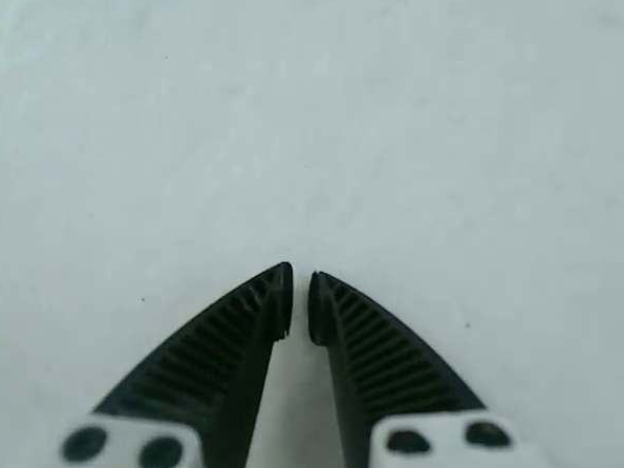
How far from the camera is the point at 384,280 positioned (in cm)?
15.1

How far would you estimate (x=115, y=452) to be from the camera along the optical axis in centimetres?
7.3

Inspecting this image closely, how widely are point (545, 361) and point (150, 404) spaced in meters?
0.11

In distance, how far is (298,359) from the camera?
0.15 m

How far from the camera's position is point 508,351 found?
138mm

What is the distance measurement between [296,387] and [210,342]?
55 millimetres

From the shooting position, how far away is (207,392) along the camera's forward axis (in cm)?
9.0

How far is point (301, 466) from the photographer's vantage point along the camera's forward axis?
0.477ft

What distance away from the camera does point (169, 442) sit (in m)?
0.08

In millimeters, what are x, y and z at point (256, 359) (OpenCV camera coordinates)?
(-13, 29, 109)

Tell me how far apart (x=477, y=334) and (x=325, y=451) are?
0.189 feet

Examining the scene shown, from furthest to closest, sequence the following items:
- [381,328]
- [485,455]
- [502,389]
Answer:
1. [502,389]
2. [381,328]
3. [485,455]

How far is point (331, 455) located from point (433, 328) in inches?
1.92

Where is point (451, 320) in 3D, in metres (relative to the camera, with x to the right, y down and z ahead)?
(0.042, 0.026, 0.144)

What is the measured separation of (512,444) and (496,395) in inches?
2.65

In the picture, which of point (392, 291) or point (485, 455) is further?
point (392, 291)

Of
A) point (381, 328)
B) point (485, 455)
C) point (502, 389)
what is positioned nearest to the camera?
point (485, 455)

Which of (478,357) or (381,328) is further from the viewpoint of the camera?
(478,357)

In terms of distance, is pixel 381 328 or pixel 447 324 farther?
pixel 447 324

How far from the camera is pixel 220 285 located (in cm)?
16.8

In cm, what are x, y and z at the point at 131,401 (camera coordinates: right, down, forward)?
(-3.3, 3.1, 8.8)

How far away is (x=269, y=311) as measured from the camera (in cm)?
11.8
